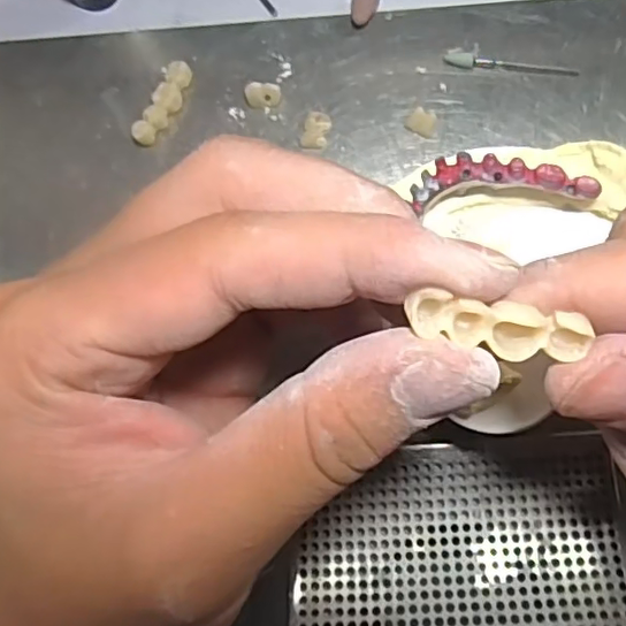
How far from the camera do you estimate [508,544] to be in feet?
0.647

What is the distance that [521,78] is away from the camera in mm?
220

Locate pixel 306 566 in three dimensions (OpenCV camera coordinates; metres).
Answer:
(-0.001, 0.074, 0.202)

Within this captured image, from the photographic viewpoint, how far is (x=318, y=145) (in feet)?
0.740

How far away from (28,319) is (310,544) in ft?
0.396

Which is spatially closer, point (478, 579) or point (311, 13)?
point (478, 579)

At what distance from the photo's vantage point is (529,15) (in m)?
0.223

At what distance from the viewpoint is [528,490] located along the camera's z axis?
20.1 cm

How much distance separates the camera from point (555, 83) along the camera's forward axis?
0.720 ft

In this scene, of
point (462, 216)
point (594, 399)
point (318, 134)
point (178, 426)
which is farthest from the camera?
point (318, 134)

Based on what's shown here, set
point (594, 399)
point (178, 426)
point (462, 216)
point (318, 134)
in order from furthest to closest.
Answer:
point (318, 134), point (462, 216), point (178, 426), point (594, 399)

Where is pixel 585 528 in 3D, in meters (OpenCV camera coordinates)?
(0.081, 0.064, 0.197)

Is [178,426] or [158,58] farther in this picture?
[158,58]

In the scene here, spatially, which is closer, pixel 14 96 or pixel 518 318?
pixel 518 318

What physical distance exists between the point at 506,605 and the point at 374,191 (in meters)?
0.133

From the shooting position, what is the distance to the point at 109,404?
0.122 meters

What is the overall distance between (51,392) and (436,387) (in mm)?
65

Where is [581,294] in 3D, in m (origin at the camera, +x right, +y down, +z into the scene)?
(0.045, -0.003, 0.107)

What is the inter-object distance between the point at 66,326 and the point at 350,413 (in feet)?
0.163

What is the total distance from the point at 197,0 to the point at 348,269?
0.180m

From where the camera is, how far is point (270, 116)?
0.230m

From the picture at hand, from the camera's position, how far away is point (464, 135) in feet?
0.720

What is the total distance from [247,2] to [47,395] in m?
0.178
